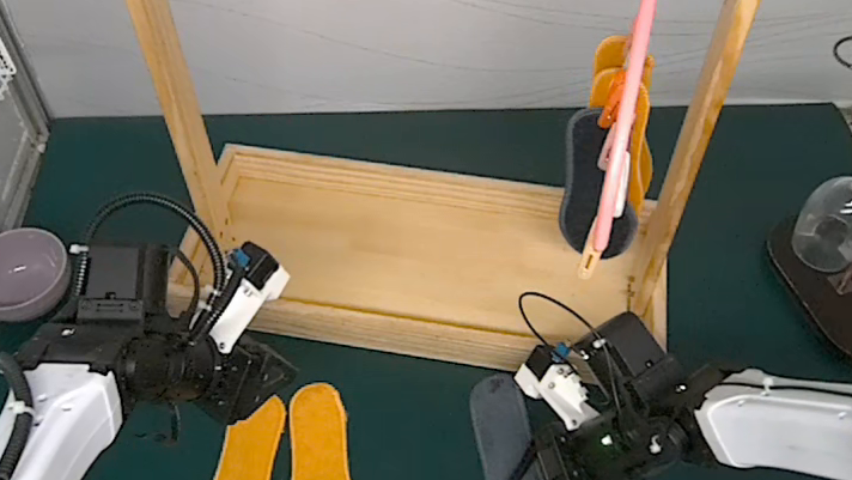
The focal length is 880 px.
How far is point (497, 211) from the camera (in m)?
1.145
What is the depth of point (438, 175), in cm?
112.9
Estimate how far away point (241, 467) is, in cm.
90.7
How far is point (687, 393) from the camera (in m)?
0.694
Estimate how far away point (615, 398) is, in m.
0.755
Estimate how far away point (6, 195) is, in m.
1.192
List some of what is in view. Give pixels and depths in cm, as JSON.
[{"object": "purple bowl", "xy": [12, 275], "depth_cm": 102.5}, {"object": "wine glass", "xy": [838, 226], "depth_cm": 87.0}]
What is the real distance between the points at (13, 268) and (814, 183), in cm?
88.5
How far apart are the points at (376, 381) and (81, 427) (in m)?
0.463
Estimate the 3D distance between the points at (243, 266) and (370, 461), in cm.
27.7
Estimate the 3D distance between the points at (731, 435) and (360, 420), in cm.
43.2
